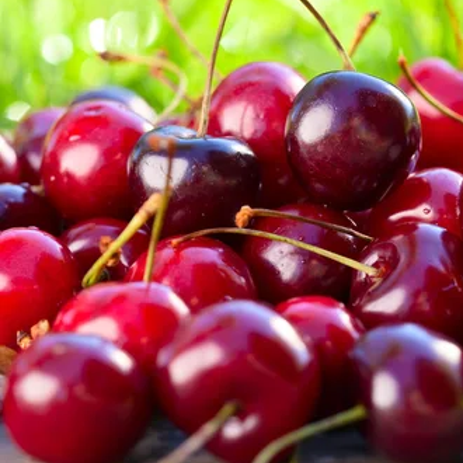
(1) depth of the deep burgundy cherry at (239, 376)
Use cm. No need to be exact. Reply in plain English.
Solution: Depth: 25 centimeters.
(2) How far off is the cherry at (415, 394) from whoever took this picture (cm)? No need to be exact. Reply in plain English.
Solution: I'd estimate 25 centimeters.
(3) Depth of pixel (226, 361) from the viewer (cm)? No need to be exact. Reply in plain English.
Solution: Somewhere near 25 centimeters.
(4) Depth of pixel (197, 190) from the viewer (cm)? No need to be exact. Reply in plain English.
Solution: It's roughly 30 centimeters from the lens.
